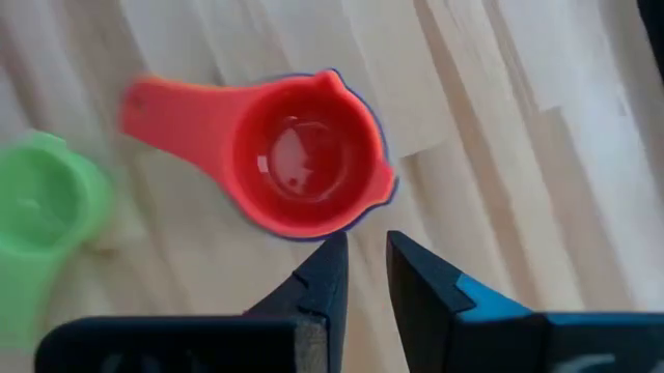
1. Not the pixel distance, the real one: how far is the red cup at (306, 155) from the spot at pixel (309, 63) (centimeters)?
Roughly 6.4cm.
2. Not the pixel distance, the real one: how far is the spot at pixel (147, 72) from the spot at pixel (317, 263) (centimeters)?
Roughly 20.9cm.
3. Not the pixel distance, the real one: how far is the spot at pixel (568, 35) from the spot at pixel (127, 122) (centimeters)?
Roughly 27.9cm.
